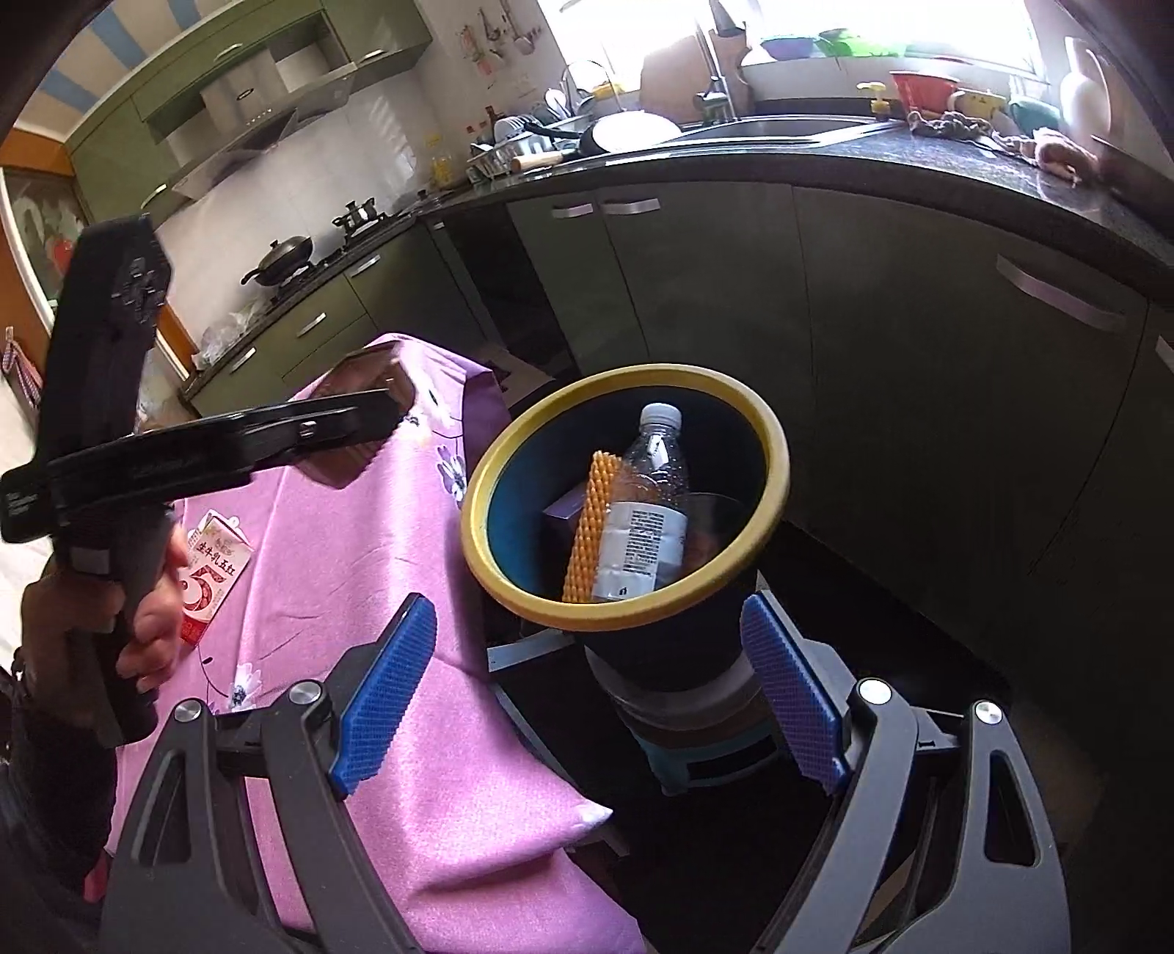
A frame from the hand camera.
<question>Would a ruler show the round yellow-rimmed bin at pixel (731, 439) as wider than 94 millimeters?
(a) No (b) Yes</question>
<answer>(b) Yes</answer>
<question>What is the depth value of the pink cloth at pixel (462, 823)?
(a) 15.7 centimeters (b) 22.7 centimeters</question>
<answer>(a) 15.7 centimeters</answer>
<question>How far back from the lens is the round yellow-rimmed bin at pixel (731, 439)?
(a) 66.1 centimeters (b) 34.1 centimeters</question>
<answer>(b) 34.1 centimeters</answer>
